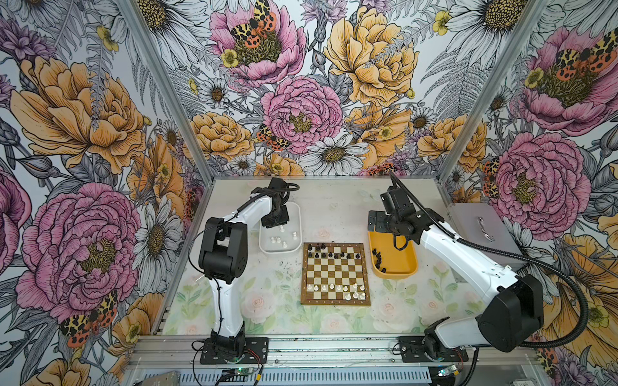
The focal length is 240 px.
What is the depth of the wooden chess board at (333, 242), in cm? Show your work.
Real size ~ 23.2 cm
Edge pixels: (304, 242), (362, 242)
Size in pixels = 362 - 304 = 58 px
Distance from the camera = focal length * real size / size in pixels = 240 * 23.2 / 58 = 96.0 cm
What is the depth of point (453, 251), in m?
0.500
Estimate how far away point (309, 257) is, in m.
0.944
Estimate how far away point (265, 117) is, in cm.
103.6
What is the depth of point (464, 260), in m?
0.483
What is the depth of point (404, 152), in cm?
118.1
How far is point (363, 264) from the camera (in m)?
0.929
